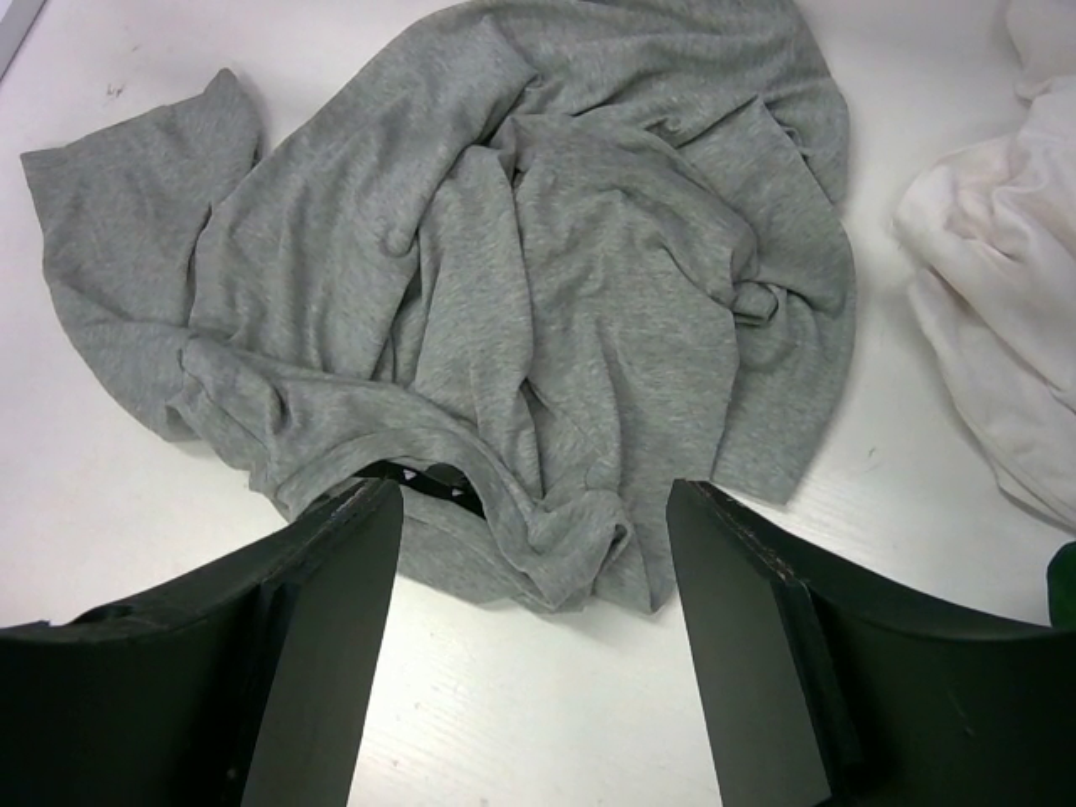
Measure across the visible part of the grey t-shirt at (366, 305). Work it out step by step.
True span ≈ 50.5 cm
Edges: (56, 305), (853, 305)
Span in pixels = 853 − 56 = 797 px
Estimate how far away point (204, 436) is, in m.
0.386
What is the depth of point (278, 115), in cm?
45.3
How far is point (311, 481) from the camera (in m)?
0.370
